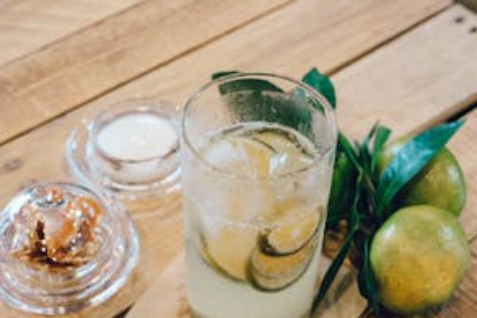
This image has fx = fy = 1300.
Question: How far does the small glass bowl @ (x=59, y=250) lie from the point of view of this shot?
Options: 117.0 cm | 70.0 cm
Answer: 70.0 cm

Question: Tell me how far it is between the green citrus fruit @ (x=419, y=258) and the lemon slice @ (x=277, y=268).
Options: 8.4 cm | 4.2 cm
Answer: 8.4 cm

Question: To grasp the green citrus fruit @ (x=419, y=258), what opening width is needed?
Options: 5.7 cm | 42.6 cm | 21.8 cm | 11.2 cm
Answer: 5.7 cm

